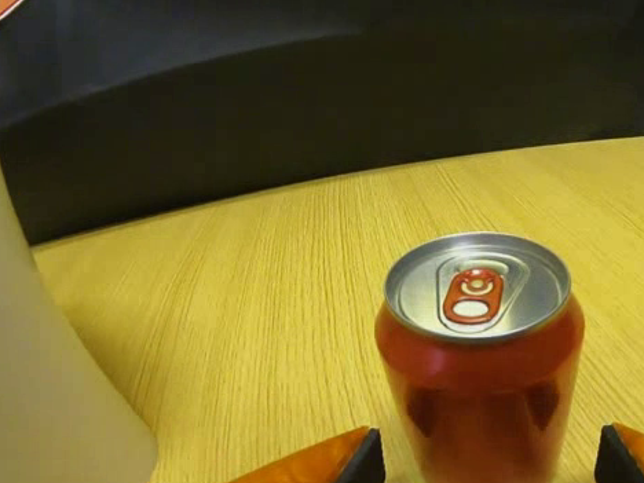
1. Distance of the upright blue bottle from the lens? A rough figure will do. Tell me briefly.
I can't find the upright blue bottle in this picture.
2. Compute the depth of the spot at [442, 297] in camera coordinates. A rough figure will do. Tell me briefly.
Roughly 106mm.
